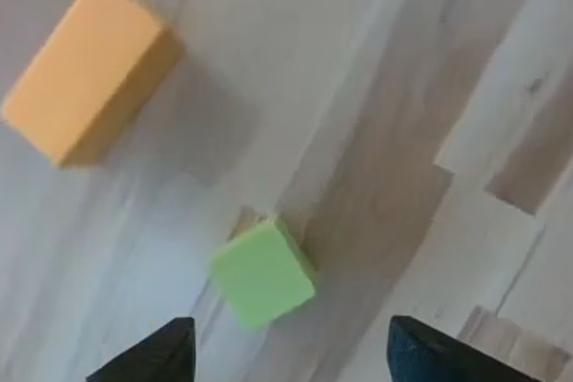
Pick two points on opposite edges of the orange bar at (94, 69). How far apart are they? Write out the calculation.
True size ≈ 6.0 cm
Opposite edges: (37, 146), (145, 4)
Size in the image = √((145 - 37)² + (146 - 4)²) = 178 px
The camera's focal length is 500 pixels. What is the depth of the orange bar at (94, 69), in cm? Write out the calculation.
Distance = focal length · true size / size in the image = 500 · 6.0 / 178 = 16.9 cm
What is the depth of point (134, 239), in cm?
20.7
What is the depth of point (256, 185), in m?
0.197
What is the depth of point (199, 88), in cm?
19.2
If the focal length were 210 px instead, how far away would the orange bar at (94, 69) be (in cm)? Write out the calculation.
Distance = focal length · true size / size in the image = 210 · 6.0 / 178 = 7.1 cm
